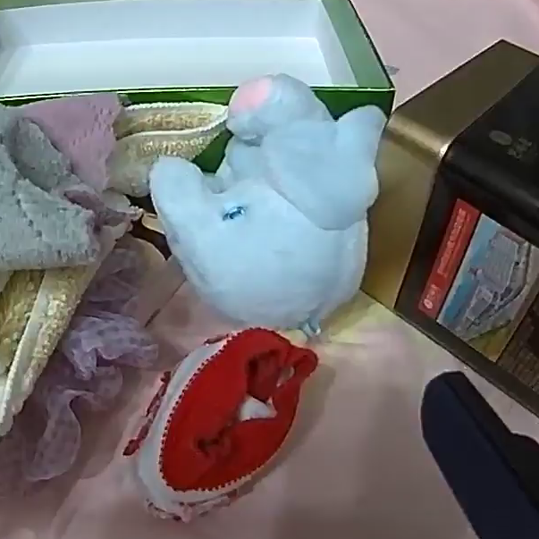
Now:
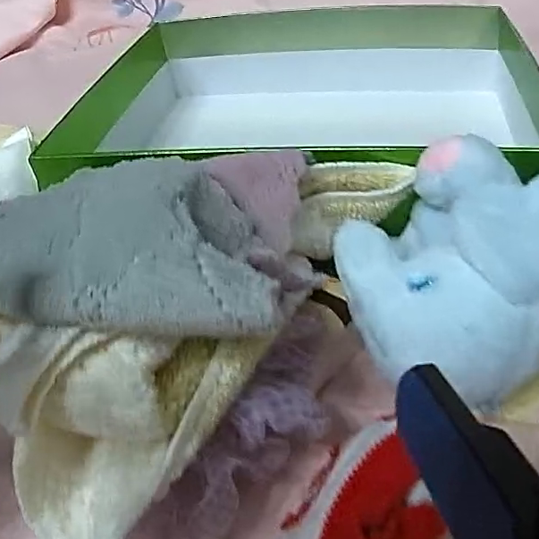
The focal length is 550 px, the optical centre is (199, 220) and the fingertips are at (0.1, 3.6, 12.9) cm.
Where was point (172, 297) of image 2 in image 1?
out of view
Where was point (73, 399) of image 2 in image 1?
out of view
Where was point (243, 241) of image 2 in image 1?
[61, 179]
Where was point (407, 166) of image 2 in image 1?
[220, 105]
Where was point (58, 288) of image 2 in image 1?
out of view
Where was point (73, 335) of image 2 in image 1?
out of view
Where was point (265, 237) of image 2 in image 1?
[82, 175]
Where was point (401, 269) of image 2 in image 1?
[215, 201]
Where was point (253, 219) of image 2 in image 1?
[70, 159]
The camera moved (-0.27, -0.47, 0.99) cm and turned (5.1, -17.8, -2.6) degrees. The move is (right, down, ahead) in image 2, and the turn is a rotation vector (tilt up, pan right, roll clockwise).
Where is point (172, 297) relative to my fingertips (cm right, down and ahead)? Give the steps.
In image 1: out of view, so can't triangulate
Estimated depth ≈ 13.6 cm
Right of the camera = (x - centre x) * depth / focal length = (172 - 199) * 13.6 / 550 = -0.7 cm
Down from the camera = (y - centre y) * depth / focal length = (297 - 220) * 13.6 / 550 = 1.9 cm
From the fingertips = (right, down, depth) - fingertips = (-0.7, 1.9, 13.6) - (0.1, 3.6, 12.9) = (-0.8, -1.7, 0.7) cm
Between the fingers? maybe
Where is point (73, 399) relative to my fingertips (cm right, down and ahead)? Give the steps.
In image 1: out of view, so can't triangulate
Estimated depth ≈ 14.4 cm
Right of the camera ≈ -3.5 cm
Down from the camera ≈ 4.9 cm
From the fingertips = (right, down, depth) - fingertips = (-3.5, 4.9, 14.4) - (0.1, 3.6, 12.9) = (-3.6, 1.3, 1.5) cm
Between the fingers? maybe
